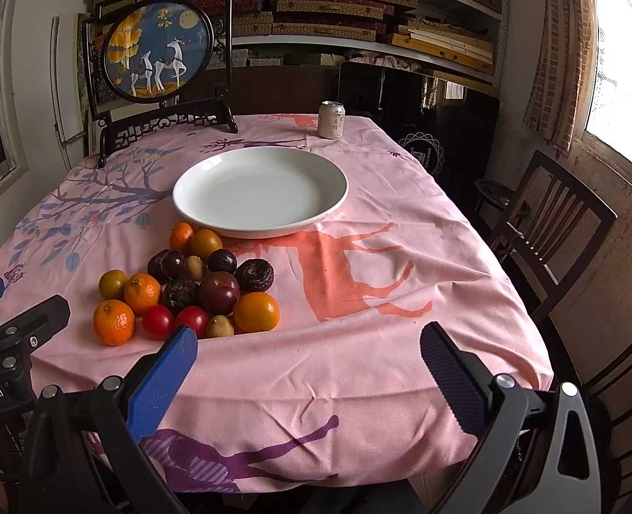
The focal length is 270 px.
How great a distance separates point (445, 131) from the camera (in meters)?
1.224

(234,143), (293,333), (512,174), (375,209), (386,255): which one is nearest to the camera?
(293,333)

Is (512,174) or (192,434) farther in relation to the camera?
(512,174)

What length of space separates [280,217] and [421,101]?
1.232 meters

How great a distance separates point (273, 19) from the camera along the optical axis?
0.955m

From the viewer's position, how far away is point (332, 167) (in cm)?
41.6

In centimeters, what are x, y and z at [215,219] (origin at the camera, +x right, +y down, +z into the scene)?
(-13.3, -4.9, 33.5)

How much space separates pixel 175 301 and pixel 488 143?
169.7 cm

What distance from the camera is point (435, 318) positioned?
0.805 ft

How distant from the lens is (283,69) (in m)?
1.081

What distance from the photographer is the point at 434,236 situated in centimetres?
34.7

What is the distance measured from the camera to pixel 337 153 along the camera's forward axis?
528 millimetres

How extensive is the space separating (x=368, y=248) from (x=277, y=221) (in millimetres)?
121

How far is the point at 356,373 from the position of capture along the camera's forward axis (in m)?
0.200

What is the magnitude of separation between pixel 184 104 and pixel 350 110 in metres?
0.865

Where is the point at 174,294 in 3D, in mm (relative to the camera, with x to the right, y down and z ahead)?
(-132, 36, 225)

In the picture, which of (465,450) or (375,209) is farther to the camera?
(375,209)

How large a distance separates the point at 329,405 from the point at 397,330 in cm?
9.6

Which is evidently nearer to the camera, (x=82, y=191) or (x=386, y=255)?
(x=386, y=255)

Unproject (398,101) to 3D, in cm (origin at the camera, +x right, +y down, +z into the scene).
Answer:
(42.2, -78.1, 114.3)

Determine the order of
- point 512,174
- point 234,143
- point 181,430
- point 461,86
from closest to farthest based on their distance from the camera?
point 181,430 → point 234,143 → point 461,86 → point 512,174

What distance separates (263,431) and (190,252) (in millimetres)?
208

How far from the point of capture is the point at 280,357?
0.206m
